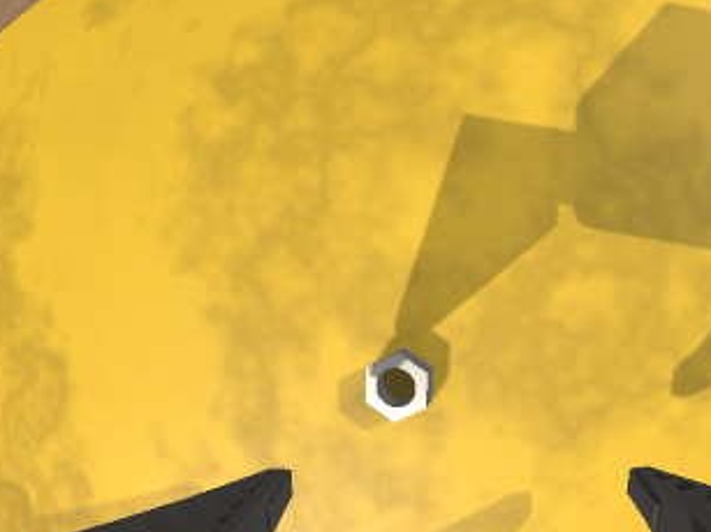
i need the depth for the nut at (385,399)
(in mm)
181 millimetres
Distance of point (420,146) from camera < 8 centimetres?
no
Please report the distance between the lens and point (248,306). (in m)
0.204 metres
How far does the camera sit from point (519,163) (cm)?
17.3 centimetres
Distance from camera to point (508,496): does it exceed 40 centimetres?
no
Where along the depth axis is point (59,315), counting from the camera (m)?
0.235 metres
